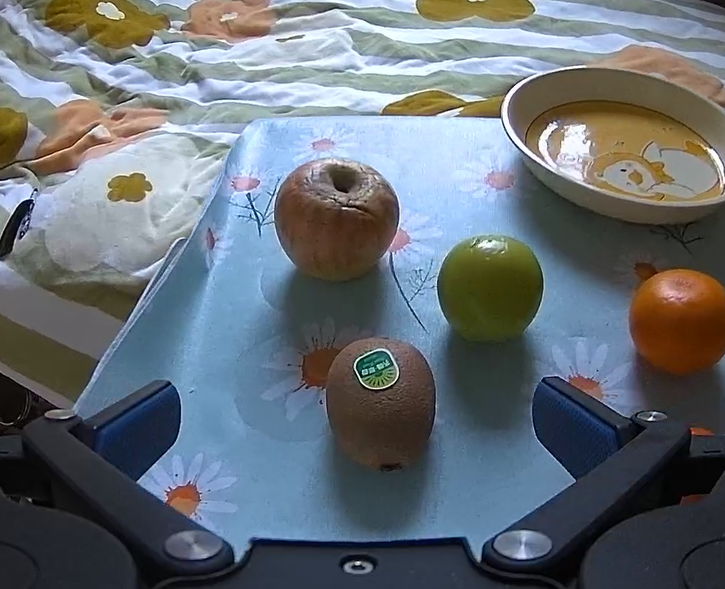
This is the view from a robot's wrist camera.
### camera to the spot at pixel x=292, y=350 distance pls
It's roughly 30.2 cm from the lens.

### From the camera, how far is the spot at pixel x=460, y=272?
Roughly 27.1 cm from the viewpoint.

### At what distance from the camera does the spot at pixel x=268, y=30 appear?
It's about 113.4 cm away.

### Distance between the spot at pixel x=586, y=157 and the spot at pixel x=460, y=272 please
About 18.9 cm.

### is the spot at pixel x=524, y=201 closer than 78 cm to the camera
yep

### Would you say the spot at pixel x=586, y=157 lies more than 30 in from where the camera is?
nope

